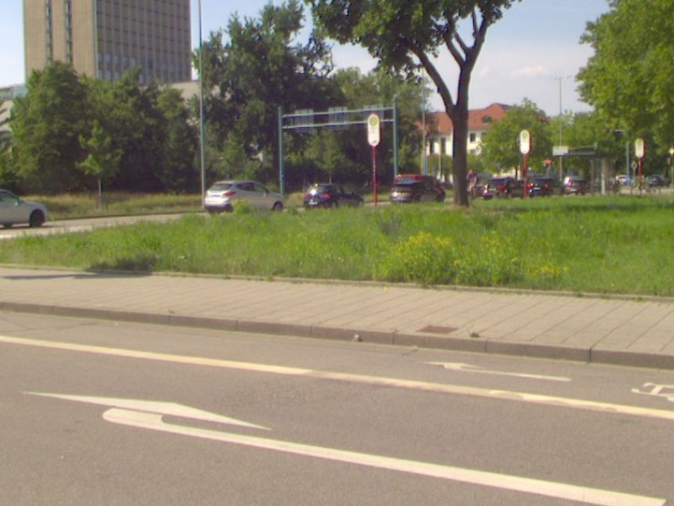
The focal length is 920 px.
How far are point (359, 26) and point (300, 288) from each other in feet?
54.9

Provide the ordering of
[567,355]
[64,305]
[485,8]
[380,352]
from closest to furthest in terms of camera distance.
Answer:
1. [567,355]
2. [380,352]
3. [64,305]
4. [485,8]

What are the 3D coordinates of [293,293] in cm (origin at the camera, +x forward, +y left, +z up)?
(1250, 60, -52)

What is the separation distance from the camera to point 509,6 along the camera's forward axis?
3014 centimetres

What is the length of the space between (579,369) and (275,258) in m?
7.84

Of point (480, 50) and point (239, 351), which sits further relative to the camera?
point (480, 50)

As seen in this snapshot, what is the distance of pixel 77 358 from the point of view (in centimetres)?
875

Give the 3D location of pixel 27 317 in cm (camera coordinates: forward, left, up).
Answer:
(1172, 399, -79)

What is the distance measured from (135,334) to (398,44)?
19.8m

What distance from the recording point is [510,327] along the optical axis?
973 cm

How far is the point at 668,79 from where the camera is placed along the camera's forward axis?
1687 inches

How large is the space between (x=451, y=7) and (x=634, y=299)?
761 inches

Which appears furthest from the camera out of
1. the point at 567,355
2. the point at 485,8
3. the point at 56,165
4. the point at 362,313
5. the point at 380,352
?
the point at 56,165

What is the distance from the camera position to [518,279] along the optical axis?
12274 mm

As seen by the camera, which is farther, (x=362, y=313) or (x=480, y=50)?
(x=480, y=50)

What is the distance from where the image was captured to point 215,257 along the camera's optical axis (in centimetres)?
1613

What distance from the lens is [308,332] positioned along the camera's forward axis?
32.9 ft

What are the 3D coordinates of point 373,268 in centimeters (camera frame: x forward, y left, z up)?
(1314, -51, -21)

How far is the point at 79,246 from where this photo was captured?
19062 mm

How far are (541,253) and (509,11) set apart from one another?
666 inches

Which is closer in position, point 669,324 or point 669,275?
point 669,324

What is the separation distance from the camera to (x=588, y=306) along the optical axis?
11.0m

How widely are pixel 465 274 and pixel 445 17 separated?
1900 centimetres
